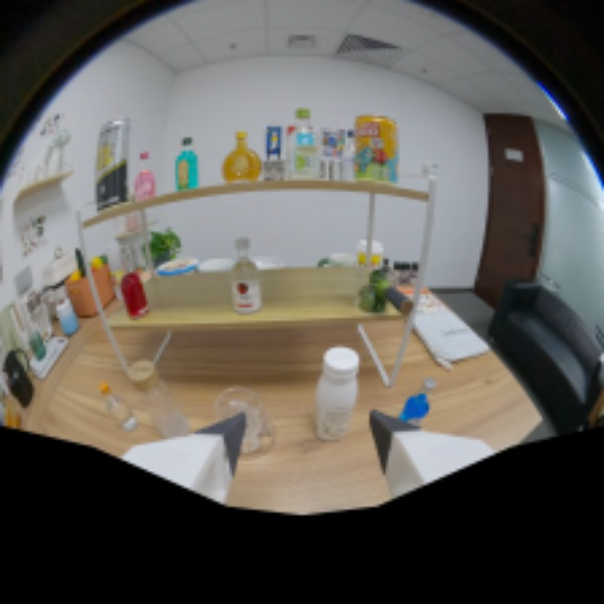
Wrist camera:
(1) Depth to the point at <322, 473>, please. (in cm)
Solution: 26 cm.
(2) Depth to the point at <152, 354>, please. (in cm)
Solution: 46 cm.
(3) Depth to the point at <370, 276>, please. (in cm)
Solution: 32 cm.
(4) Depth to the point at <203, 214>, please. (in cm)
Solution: 188 cm.
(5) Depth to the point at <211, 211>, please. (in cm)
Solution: 188 cm.
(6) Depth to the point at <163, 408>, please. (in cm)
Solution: 24 cm.
